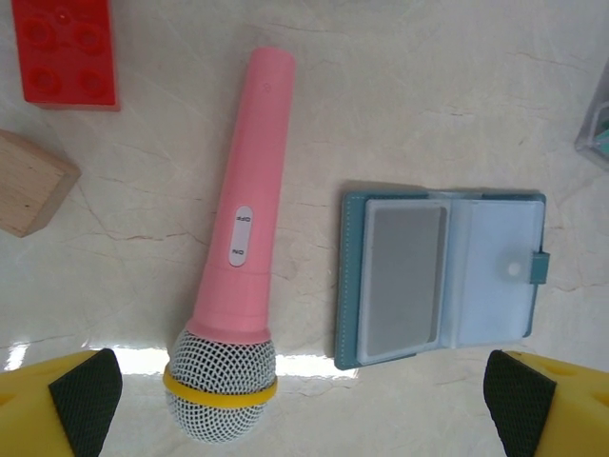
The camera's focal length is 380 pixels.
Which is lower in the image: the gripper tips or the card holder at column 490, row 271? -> the gripper tips
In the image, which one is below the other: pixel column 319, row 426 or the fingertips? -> pixel column 319, row 426
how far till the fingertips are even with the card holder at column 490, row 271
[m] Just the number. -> 0.134
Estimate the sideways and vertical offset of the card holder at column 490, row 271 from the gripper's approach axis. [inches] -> right: 4.8; down: 2.2
